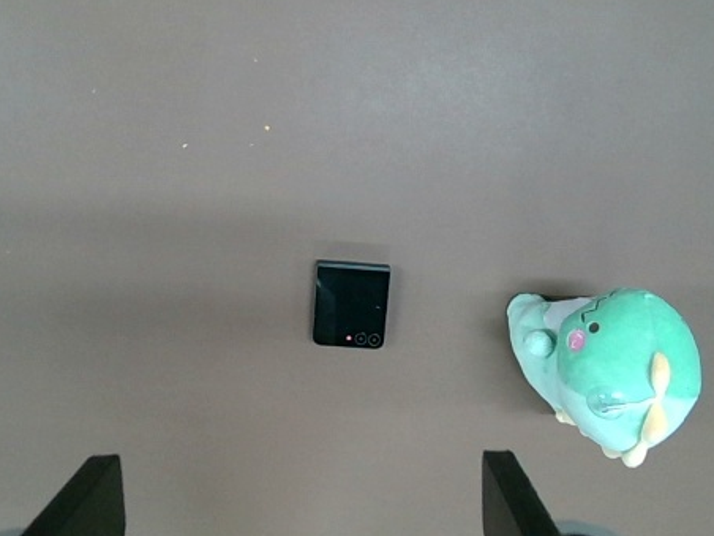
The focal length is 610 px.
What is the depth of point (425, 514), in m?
0.646
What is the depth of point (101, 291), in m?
0.607
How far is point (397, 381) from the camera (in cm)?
62.3
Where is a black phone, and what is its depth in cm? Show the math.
Pixel: (351, 290)
Endpoints: (347, 347), (354, 263)
Span in the image = sqrt((354 - 347)^2 + (347 - 263)^2) = 84 px
True span ≈ 8.3 cm
Depth = focal length * true span / span in the image = 610 * 8.3 / 84 = 60.3 cm
